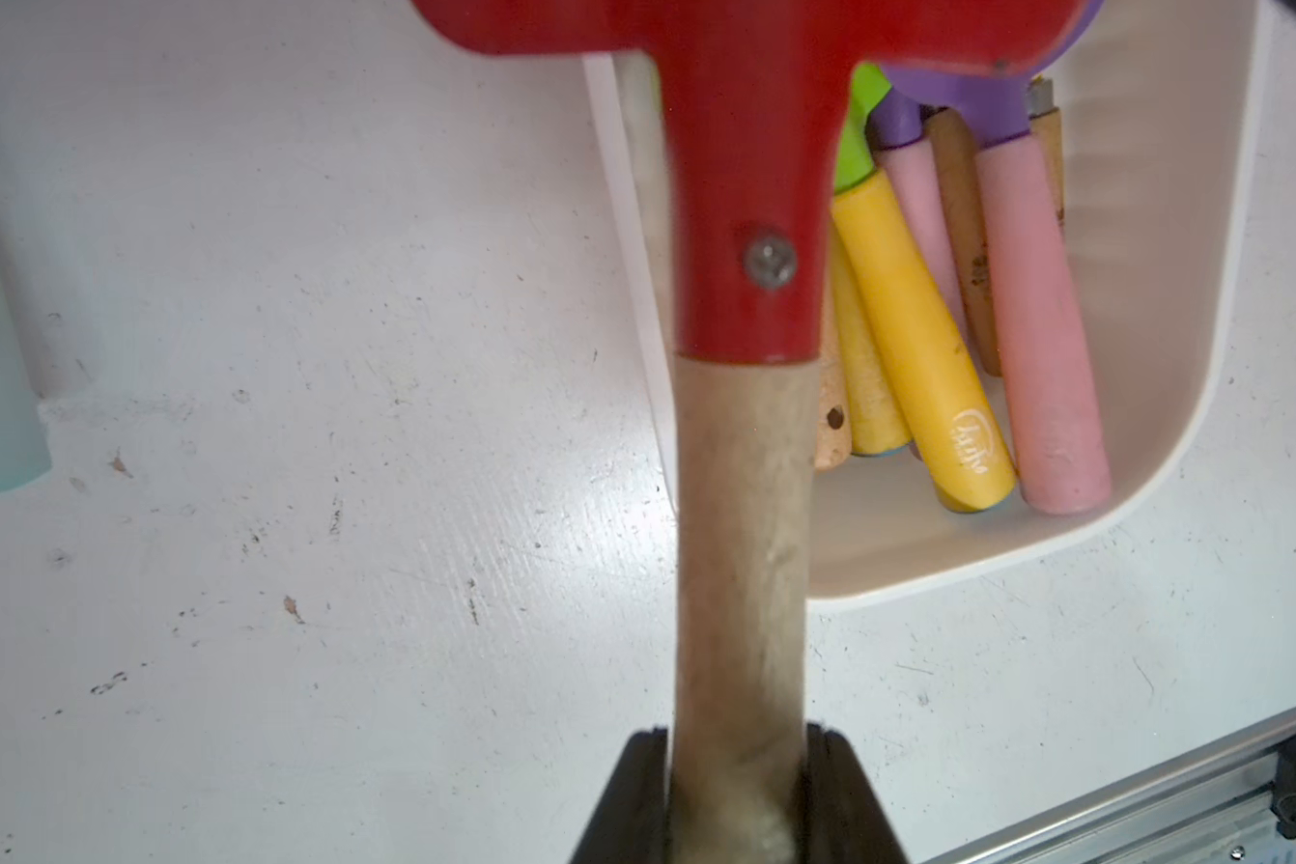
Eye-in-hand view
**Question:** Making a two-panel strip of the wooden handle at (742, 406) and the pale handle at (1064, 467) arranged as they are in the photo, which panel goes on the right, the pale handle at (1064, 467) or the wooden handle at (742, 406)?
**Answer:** the pale handle

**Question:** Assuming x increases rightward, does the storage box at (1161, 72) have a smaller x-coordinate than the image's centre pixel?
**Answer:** no

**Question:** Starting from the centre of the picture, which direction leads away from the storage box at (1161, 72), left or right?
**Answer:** left

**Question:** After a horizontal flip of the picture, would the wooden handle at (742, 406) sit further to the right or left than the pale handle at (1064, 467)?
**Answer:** right

